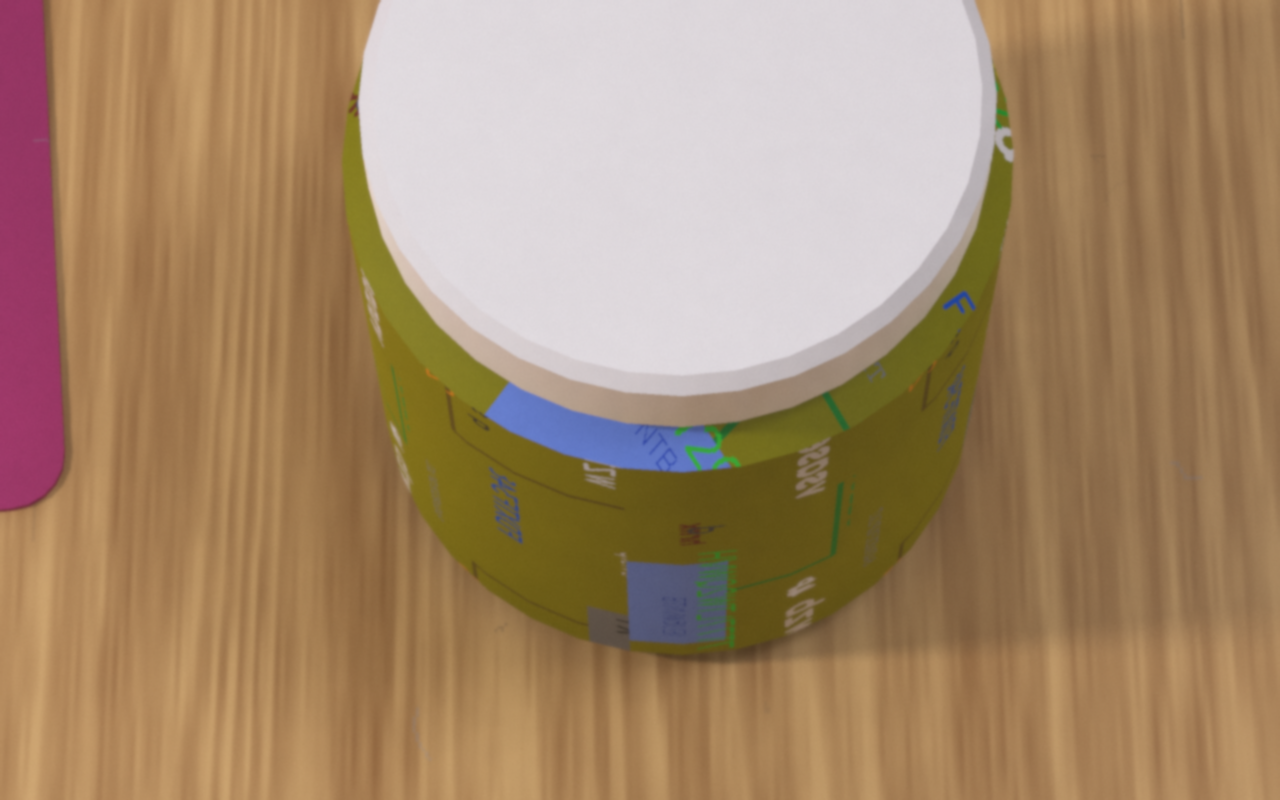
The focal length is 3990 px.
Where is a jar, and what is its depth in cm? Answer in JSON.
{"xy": [677, 294], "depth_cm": 50.2}
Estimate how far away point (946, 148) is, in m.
0.508
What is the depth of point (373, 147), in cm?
51.0
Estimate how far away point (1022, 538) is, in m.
0.601
